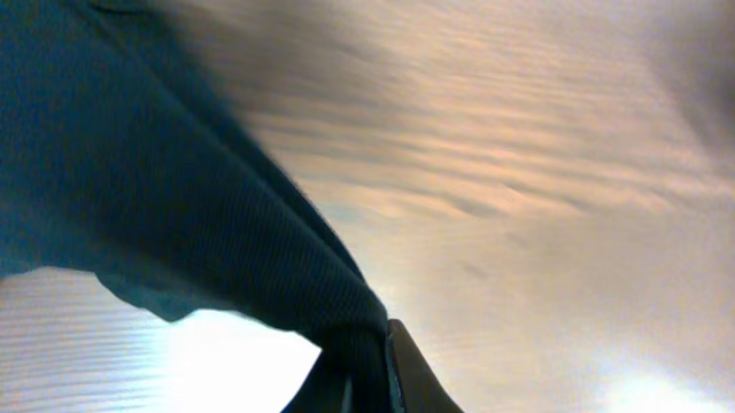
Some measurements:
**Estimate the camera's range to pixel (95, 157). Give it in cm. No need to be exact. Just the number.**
19

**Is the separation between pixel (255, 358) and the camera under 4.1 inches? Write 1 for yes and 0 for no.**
0

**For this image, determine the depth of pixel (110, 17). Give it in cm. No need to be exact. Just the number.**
19

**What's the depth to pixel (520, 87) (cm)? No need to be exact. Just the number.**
26

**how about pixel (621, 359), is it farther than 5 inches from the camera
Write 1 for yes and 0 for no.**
1

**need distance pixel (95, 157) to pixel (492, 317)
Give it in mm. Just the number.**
251

